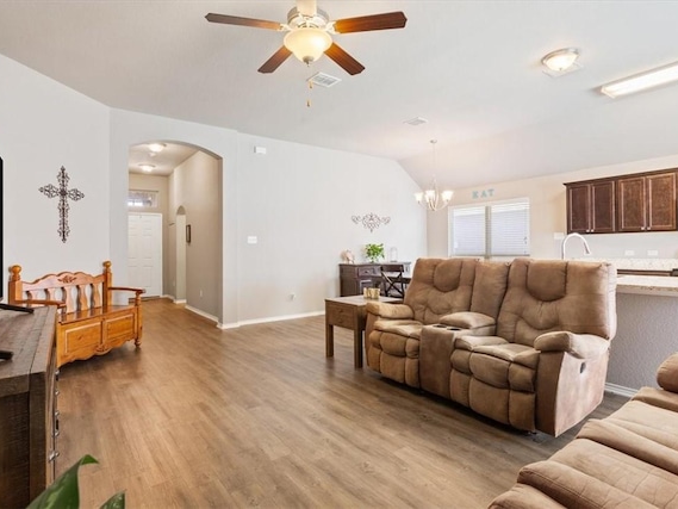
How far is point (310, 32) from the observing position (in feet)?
8.01

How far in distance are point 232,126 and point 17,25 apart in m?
2.80

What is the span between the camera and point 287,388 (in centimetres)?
322

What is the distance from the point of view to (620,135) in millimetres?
5257

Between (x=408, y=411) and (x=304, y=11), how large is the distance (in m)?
2.89

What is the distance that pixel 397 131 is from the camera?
5.96 metres

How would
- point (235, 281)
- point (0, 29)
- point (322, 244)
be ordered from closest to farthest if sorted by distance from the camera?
1. point (0, 29)
2. point (235, 281)
3. point (322, 244)

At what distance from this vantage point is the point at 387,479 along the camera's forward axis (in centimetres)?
194

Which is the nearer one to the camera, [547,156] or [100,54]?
[100,54]

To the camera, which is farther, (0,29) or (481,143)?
(481,143)

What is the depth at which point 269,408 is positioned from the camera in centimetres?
282

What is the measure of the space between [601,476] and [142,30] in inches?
157

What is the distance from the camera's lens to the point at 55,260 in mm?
3949

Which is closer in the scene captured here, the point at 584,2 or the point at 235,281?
the point at 584,2

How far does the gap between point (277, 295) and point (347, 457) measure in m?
4.28

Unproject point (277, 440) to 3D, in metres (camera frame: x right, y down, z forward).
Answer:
(-0.40, 1.20, 2.35)

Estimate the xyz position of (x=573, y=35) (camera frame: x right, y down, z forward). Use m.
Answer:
(2.03, -1.90, 3.21)

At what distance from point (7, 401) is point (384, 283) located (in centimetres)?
503

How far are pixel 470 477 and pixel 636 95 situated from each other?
16.8 ft

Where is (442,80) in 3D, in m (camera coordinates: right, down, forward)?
(1.14, -1.92, 4.06)

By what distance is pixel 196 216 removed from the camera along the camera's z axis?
7.03 m

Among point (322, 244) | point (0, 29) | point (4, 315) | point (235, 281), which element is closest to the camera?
point (4, 315)

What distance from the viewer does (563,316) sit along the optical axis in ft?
8.78
